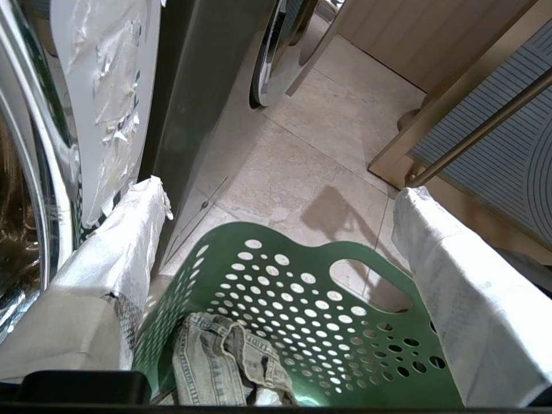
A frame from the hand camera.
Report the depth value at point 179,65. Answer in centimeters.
That's 28.2 cm.
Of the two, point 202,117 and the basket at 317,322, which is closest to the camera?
Point 202,117 is nearer the lens.
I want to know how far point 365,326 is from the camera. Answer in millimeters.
Close to 500 mm.
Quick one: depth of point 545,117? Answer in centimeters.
Looks like 86.1 cm.
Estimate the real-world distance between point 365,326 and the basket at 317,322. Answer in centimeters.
I get 6.7 cm.
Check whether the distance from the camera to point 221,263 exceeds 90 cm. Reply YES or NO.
NO.
